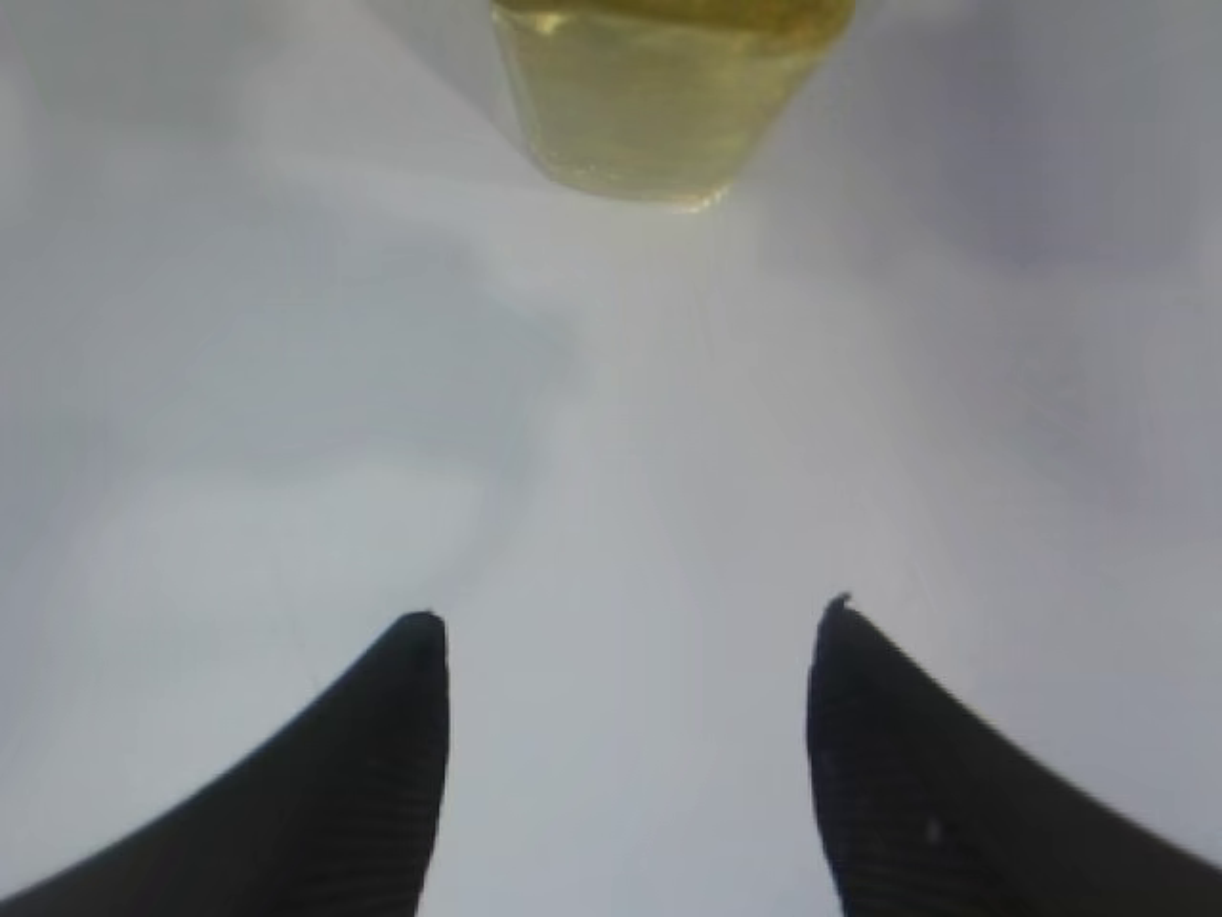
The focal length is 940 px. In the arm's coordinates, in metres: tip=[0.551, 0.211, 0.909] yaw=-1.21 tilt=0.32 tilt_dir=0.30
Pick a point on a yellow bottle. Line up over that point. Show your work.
Yellow bottle: at (646, 96)
Spot straight below the gripper: (612, 519)
Gap right in the picture ≈ 0.004 m
Gap up in the picture ≈ 0.088 m
Picture right, in the arm's axes = (cos(yaw), sin(yaw)) = (cos(-1.21), sin(-1.21)) = (0.353, -0.936)
Picture up, in the arm's axes = (-sin(yaw), cos(yaw)) = (0.936, 0.353)
Move = gap right × picture right + gap up × picture up = 0.004 × (0.353, -0.936) + 0.088 × (0.936, 0.353) = (0.084, 0.027) m
Target = tip + move = (0.551, 0.211) + (0.084, 0.027) = (0.635, 0.238) m
Length of the move = √(0.084² + 0.027²) = 0.088 m
Lined up already (within 0.02 m)? 0.088 ≥ 0.02, so no
